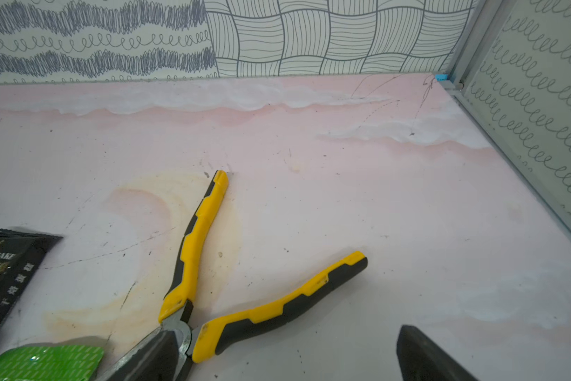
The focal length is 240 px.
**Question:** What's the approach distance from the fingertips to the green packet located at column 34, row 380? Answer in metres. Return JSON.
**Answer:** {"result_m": 0.015}

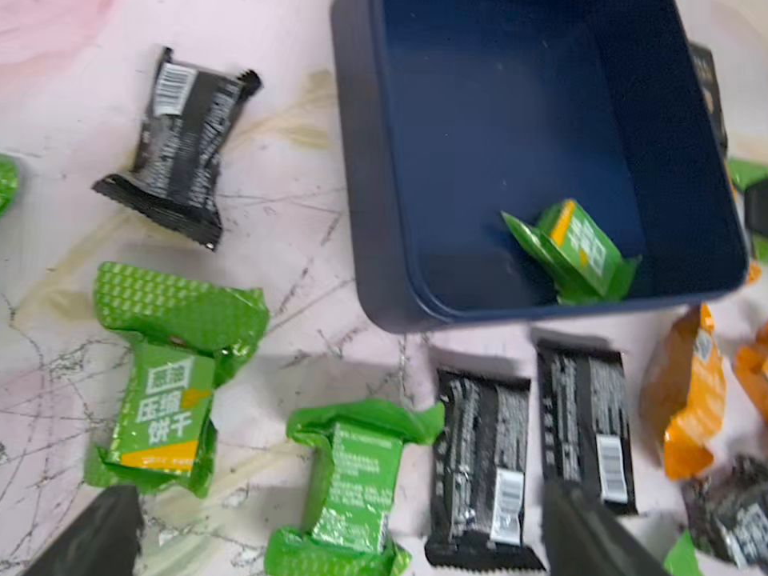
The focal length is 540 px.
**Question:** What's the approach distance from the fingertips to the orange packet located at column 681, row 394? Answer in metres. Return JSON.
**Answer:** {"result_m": 0.136}

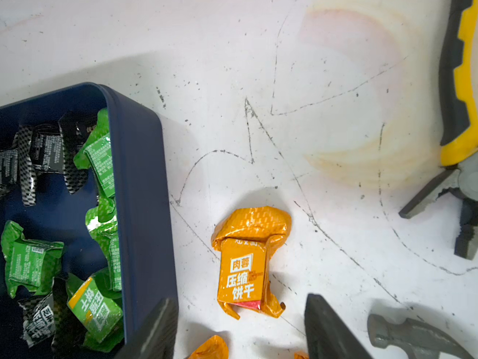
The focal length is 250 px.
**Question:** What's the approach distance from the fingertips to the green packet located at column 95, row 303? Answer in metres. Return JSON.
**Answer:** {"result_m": 0.069}

